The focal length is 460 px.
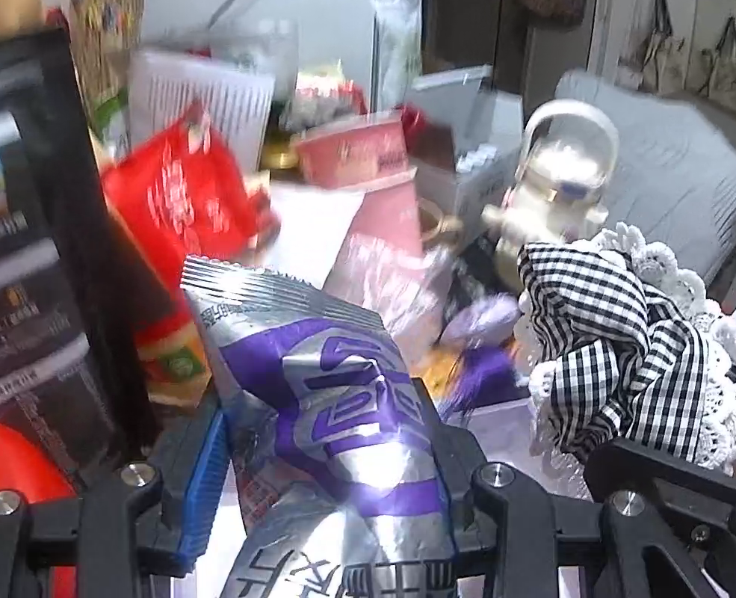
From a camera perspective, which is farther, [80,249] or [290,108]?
[290,108]

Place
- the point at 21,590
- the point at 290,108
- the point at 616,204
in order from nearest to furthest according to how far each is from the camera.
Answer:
1. the point at 21,590
2. the point at 290,108
3. the point at 616,204

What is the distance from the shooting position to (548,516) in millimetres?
71

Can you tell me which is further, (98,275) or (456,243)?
(456,243)

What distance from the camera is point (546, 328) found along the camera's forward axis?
0.13 metres

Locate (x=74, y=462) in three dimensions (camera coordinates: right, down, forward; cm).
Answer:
(-14.6, 8.7, 18.9)

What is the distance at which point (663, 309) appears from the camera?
0.12m

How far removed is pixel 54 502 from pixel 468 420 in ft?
0.78

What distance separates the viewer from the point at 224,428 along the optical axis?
3.98 inches

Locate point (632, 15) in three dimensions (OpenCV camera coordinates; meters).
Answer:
(1.149, -1.127, 1.401)

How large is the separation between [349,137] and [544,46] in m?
2.23

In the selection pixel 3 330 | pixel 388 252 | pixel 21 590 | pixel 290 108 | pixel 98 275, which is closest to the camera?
pixel 21 590

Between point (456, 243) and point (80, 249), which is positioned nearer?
point (80, 249)

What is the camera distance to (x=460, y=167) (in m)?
0.49

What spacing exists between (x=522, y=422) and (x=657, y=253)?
0.608 feet

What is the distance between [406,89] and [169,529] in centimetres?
42.6

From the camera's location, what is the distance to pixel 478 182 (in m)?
0.47

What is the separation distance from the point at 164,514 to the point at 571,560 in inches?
2.98

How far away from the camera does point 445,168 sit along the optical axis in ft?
1.43

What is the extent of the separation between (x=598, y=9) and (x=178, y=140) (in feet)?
6.13

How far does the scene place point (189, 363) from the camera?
8.91 inches

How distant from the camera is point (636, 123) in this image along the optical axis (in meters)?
0.60

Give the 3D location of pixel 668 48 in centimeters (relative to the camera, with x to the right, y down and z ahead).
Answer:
(136.4, -104.1, 146.7)
